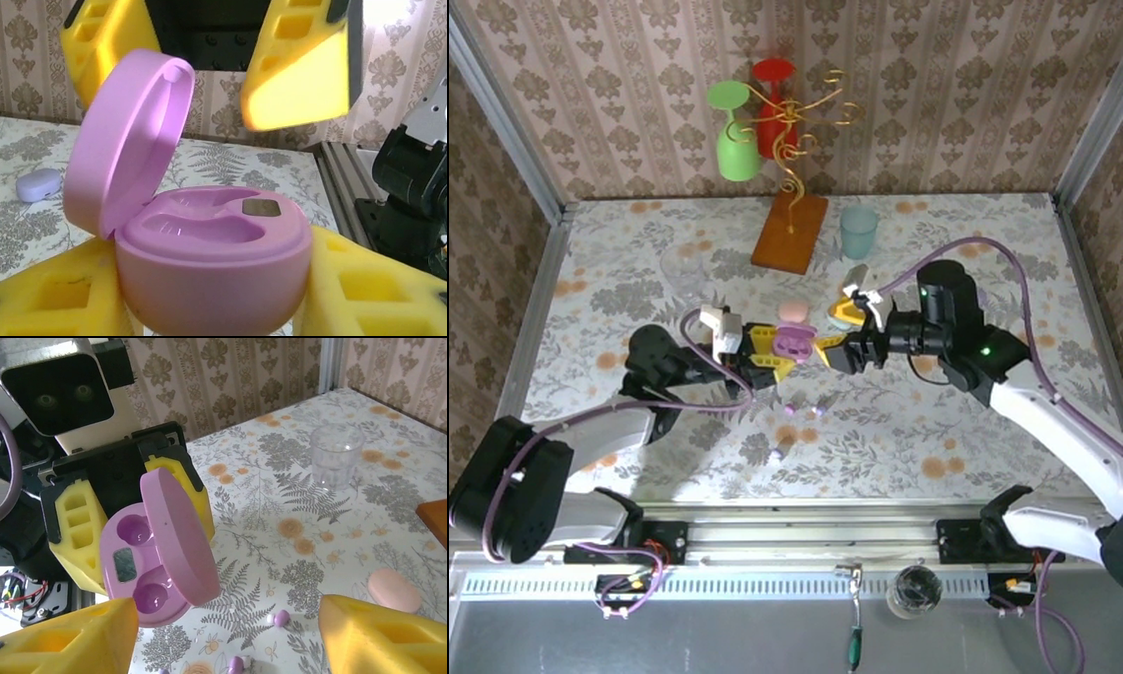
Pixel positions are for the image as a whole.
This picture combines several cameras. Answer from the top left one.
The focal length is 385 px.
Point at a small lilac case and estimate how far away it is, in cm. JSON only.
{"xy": [39, 185], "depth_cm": 50.4}
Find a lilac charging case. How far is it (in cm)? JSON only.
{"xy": [207, 259], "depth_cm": 6.1}
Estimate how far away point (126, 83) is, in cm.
7.1
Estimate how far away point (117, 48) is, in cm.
15.2
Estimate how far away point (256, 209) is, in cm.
8.2
